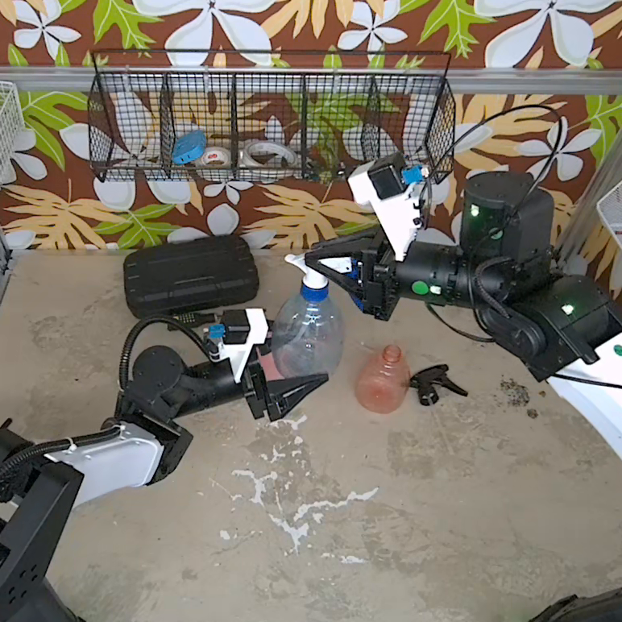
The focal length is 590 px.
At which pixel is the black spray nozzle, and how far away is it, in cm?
(429, 380), 102.8 cm
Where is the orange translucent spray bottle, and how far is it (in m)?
(382, 381), 1.021 m
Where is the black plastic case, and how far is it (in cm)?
(195, 277), 110.7 cm
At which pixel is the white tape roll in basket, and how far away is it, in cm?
(260, 153), 99.6 cm
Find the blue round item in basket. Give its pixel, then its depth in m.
(188, 147), 0.959 m
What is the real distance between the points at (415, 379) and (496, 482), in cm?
20.6
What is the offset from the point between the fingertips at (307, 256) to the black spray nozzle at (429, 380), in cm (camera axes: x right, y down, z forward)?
24.9, 17.8, 40.1
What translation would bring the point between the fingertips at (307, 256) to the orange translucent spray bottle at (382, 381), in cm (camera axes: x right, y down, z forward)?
16.6, 17.9, 39.4
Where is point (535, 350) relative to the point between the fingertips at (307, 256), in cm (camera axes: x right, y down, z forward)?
16.9, 9.0, -15.2
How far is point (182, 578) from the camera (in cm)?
83.5
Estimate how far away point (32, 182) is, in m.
1.131
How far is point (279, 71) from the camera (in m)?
0.933
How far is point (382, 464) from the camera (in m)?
0.942
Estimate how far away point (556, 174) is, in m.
1.124
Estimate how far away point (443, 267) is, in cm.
54.4
